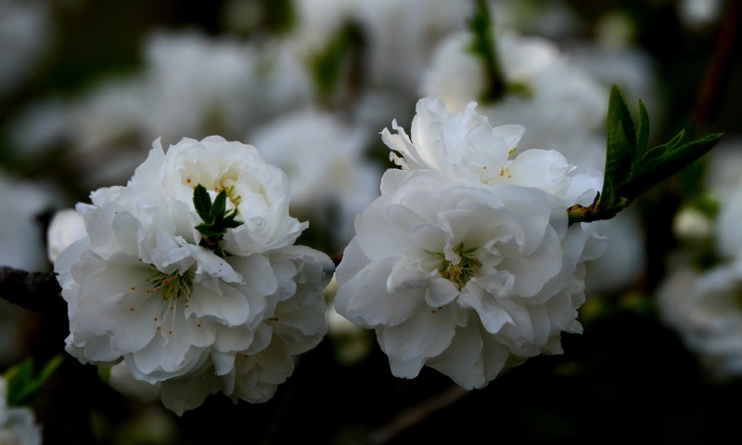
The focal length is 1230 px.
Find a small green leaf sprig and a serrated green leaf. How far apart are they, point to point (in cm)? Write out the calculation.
Small green leaf sprig: at (635, 160), depth ≈ 20.9 cm
Serrated green leaf: at (618, 146), depth ≈ 20.8 cm
Offset in the image plane ≈ 0.4 cm
Depth offset = 20.9 - 20.8 = 0.1 cm
Total distance = sqrt(offset in the image plane^2 + depth offset^2) = sqrt(0.4^2 + 0.1^2) = 0.4 cm
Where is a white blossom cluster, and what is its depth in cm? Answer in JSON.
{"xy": [468, 250], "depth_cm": 21.3}
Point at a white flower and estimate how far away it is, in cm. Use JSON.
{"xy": [185, 278], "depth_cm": 22.1}
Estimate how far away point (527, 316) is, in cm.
20.6
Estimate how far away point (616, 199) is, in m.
0.206
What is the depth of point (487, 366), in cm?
21.2
